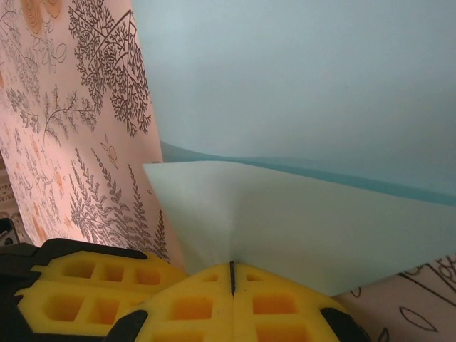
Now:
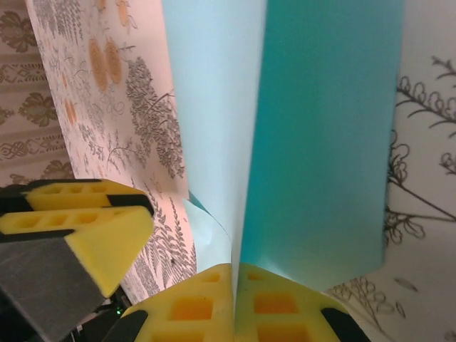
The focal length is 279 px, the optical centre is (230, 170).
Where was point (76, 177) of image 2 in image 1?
[6, 162]
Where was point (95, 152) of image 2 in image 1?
[28, 124]
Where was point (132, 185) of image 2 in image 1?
[77, 158]
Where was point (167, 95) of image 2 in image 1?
[129, 13]
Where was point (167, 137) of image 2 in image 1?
[126, 79]
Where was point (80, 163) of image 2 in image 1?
[11, 142]
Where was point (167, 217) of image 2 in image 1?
[123, 192]
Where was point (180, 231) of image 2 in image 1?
[141, 208]
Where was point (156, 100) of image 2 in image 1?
[112, 27]
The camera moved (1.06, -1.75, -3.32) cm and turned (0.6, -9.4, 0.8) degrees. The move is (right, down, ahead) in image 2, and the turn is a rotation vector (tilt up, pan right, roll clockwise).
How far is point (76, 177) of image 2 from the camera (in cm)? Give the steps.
In image 1: (6, 162)
Lens distortion: small
With the camera's turn undone = (6, 162) rotated by (-0.6, 9.4, -0.8) degrees = (73, 168)
Shift in y = 168 − 177 = -9 px, too small to triangulate
Depth ≈ 53.0 cm
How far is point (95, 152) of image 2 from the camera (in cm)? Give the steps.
In image 1: (28, 124)
Lens distortion: small
With the camera's turn undone = (28, 124) rotated by (-0.6, 9.4, -0.8) degrees = (91, 133)
Shift in y = 133 − 152 = -19 px
Pixels from centre = 133 − 170 = -37 px
Depth = (focal length × move down − pixels from centre × move ahead) / shift = (279 × (-1.75) − (-37) × (-3.32)) / (-19) = (-488.25 − 122.84) / (-19) = -611.09 / (-19) = 32.2 cm
